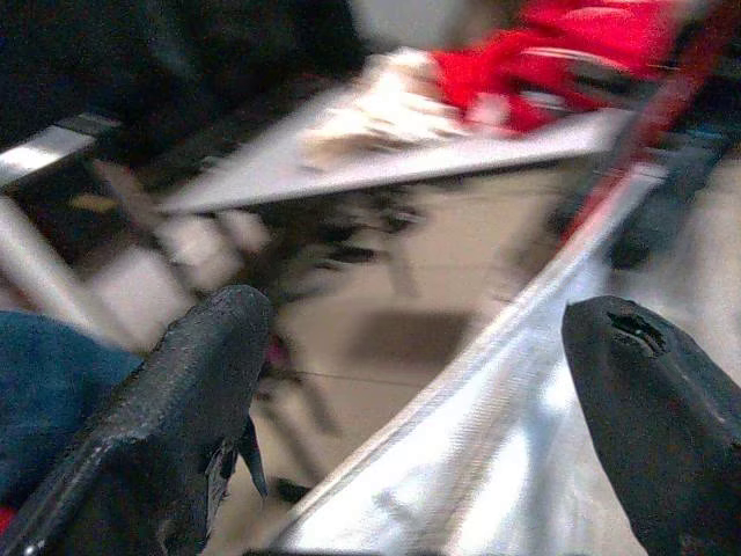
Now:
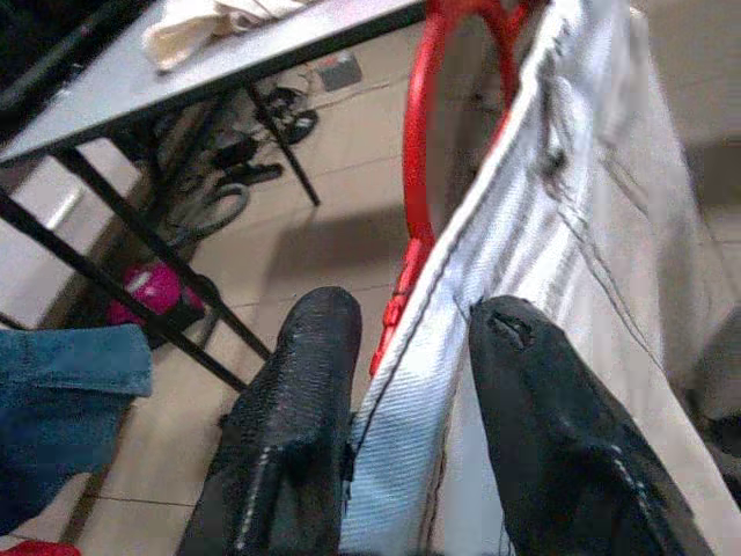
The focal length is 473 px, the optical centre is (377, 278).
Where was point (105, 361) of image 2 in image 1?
hidden
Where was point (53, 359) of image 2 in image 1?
hidden
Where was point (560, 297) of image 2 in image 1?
hidden
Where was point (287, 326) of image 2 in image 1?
on the gripper
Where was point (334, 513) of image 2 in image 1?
on the gripper
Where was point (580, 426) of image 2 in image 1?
on the gripper
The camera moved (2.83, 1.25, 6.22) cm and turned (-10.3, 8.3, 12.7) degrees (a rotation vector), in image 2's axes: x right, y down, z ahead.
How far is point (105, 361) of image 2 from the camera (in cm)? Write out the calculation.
In image 1: hidden, so can't triangulate
Estimated depth ≈ 56.3 cm
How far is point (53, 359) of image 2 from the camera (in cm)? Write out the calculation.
In image 1: hidden, so can't triangulate
Estimated depth ≈ 52.5 cm
